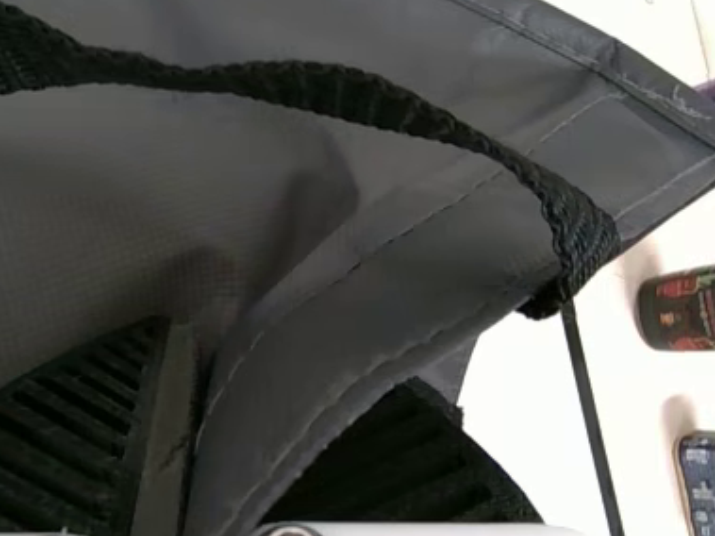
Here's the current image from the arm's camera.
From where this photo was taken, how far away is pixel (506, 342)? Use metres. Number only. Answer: 0.518
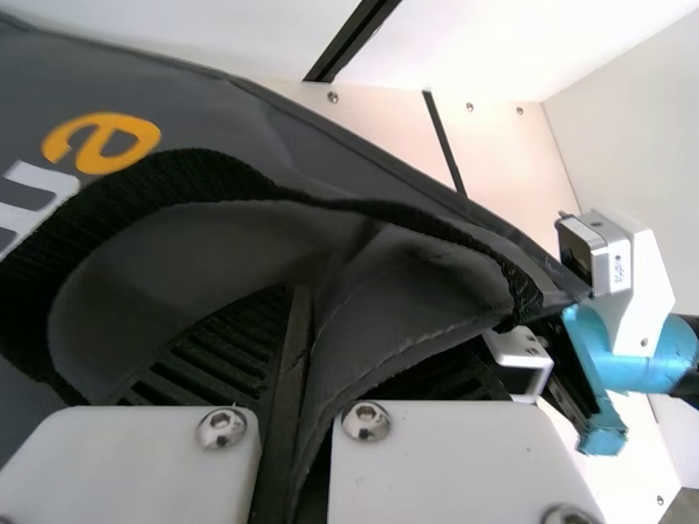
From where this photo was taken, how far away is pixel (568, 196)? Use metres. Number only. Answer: 0.742
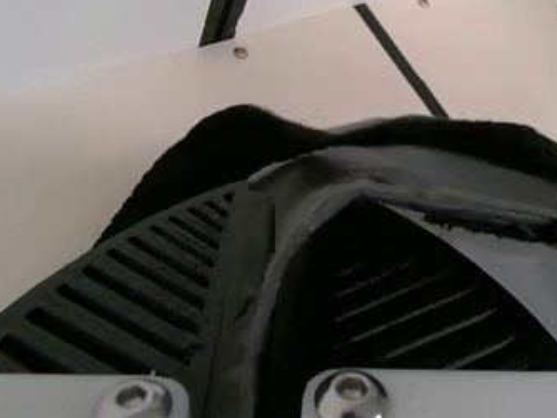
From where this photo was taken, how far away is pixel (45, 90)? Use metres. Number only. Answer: 0.557
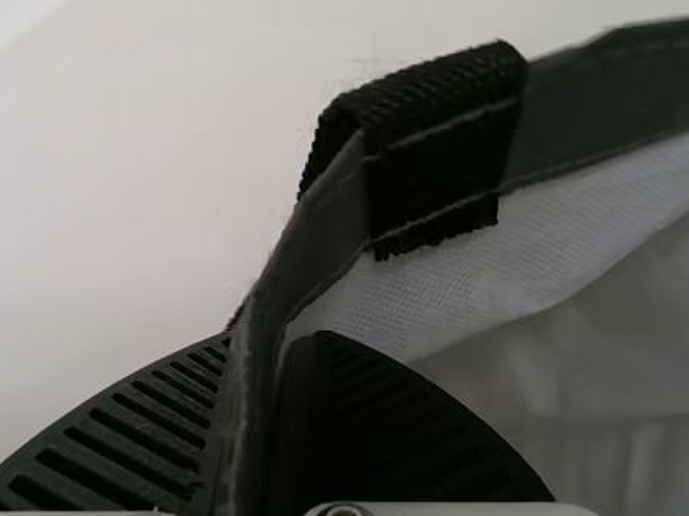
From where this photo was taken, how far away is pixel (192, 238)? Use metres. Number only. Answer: 0.466
